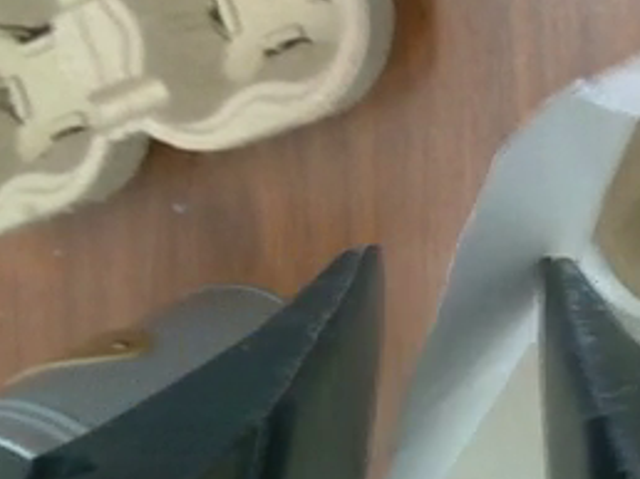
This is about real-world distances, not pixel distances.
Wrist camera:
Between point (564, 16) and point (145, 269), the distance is 22.5 cm.
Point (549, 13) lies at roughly 36.6 cm from the camera.
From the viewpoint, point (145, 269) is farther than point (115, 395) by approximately 12.6 cm.
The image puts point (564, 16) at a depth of 36.4 cm.
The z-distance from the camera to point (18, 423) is 32.1 cm.
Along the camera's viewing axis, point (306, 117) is 34.8 cm out.
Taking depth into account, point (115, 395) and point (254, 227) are 11.9 cm apart.
